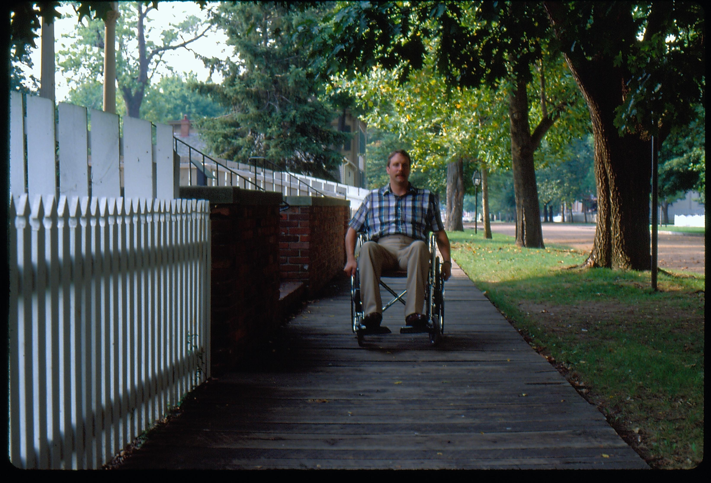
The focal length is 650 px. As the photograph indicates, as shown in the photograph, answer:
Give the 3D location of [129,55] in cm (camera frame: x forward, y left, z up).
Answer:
(2559, 894, 734)

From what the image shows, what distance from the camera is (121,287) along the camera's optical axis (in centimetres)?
285

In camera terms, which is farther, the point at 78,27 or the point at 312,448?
the point at 78,27

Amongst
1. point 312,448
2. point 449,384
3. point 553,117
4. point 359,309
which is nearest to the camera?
point 312,448

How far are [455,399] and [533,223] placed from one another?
1535 cm

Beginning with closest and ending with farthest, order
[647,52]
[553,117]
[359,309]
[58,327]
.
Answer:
[58,327]
[359,309]
[647,52]
[553,117]

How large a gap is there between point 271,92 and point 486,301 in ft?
66.7

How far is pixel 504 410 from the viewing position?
3.56 metres

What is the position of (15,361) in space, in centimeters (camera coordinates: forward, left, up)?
(207, 108, -38)

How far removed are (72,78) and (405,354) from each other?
19.1m

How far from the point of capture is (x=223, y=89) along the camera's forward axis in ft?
86.9

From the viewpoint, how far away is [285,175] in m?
20.8

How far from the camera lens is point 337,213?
10828mm

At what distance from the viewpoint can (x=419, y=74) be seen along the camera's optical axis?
54.3ft

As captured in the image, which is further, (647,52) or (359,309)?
(647,52)

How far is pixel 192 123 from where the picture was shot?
27922 mm

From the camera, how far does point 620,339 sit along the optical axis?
18.8 feet

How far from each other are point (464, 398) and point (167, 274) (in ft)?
6.01

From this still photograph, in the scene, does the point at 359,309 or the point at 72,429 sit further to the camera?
the point at 359,309

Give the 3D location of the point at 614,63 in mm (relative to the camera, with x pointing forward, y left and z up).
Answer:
(6648, -2660, 1828)

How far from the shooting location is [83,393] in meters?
2.51

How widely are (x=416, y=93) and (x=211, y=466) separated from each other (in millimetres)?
15808

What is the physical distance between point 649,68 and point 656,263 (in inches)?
139
